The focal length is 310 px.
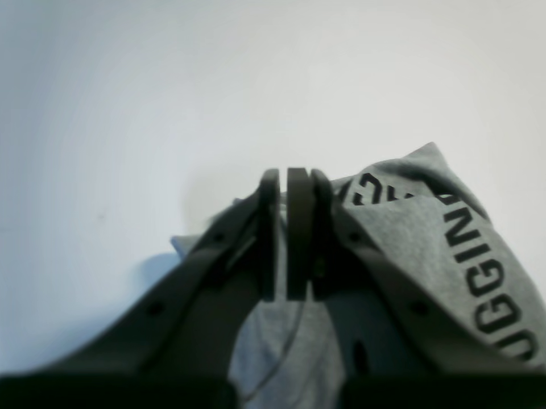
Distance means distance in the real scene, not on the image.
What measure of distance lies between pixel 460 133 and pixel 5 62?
0.464 meters

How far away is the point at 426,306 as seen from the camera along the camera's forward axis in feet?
0.201

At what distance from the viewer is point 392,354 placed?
6.0 centimetres

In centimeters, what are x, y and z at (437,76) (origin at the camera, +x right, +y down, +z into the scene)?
(17.0, -13.3, 30.9)

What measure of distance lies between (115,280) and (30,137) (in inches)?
6.48

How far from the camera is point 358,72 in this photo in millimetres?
314

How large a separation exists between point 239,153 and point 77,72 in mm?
191

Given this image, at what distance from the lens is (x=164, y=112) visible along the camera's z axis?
0.994 feet

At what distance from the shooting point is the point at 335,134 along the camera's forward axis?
11.38 inches

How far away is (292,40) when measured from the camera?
33.1 centimetres

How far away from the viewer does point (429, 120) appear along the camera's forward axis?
11.48 inches

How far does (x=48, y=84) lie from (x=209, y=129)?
0.172 m

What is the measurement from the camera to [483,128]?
28.5 centimetres

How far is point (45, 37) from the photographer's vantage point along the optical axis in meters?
0.344

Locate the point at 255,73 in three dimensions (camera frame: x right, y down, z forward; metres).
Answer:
(-0.017, -0.133, 0.317)

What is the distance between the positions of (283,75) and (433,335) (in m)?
0.304

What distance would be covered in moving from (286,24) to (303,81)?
0.266 feet

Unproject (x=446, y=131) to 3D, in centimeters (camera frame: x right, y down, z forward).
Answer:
(16.6, -7.0, 28.7)
